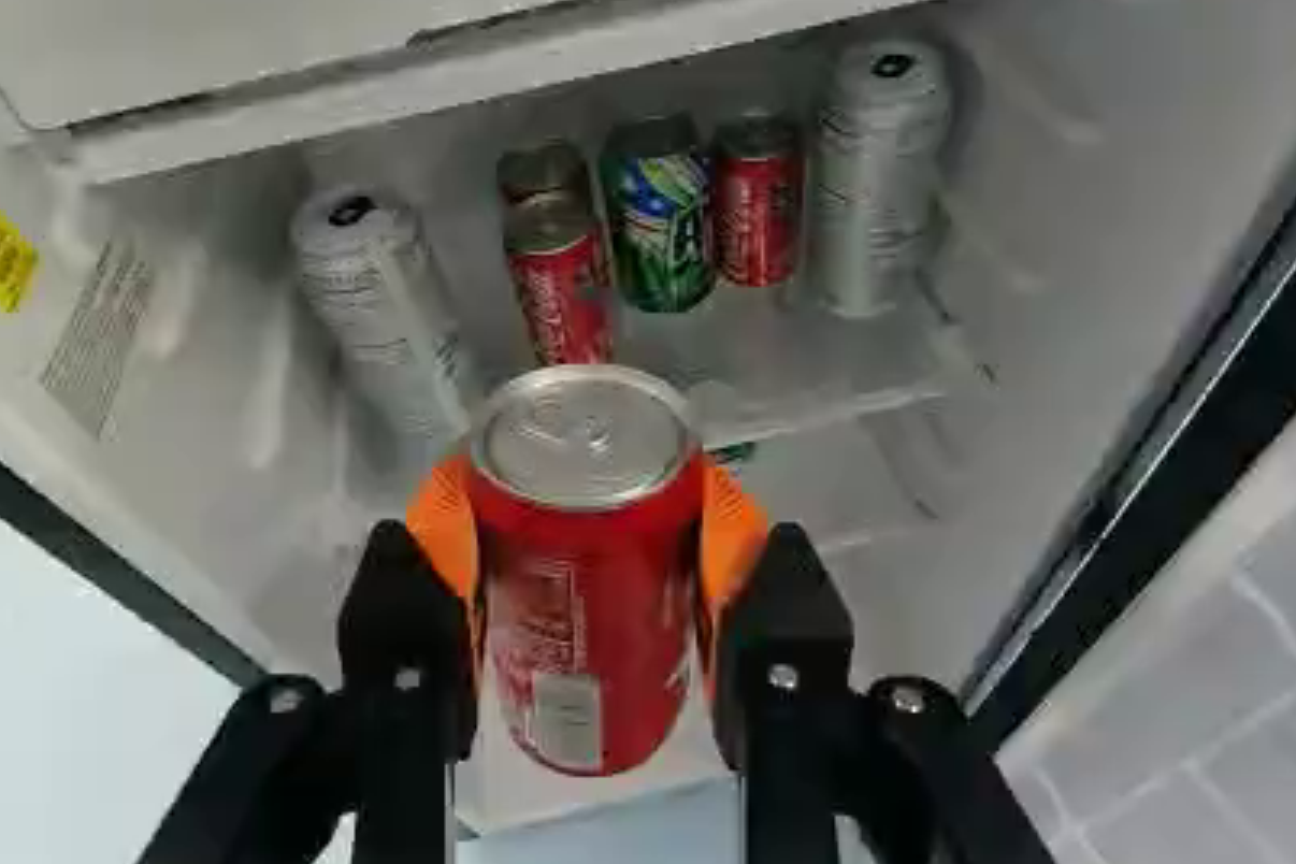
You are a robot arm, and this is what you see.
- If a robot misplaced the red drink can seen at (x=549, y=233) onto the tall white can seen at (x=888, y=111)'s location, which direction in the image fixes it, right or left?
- Left
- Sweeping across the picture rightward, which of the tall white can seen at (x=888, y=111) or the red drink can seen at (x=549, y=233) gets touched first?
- The red drink can
